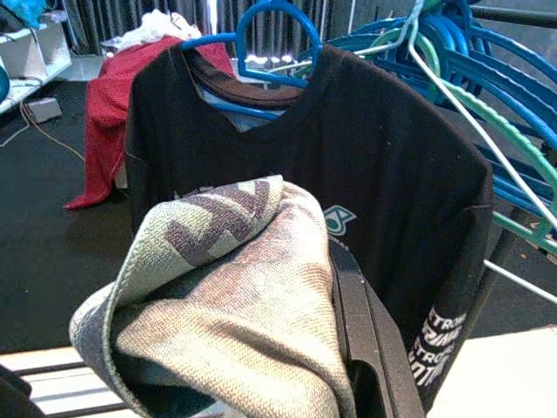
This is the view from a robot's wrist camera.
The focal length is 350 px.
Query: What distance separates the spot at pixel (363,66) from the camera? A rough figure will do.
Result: 28 centimetres
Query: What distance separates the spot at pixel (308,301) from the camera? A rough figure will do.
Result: 7 centimetres
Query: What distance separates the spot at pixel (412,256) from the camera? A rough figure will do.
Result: 30 centimetres
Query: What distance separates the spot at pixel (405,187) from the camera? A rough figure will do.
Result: 29 centimetres
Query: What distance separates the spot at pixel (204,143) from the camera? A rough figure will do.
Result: 37 centimetres
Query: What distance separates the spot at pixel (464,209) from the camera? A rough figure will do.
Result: 26 centimetres
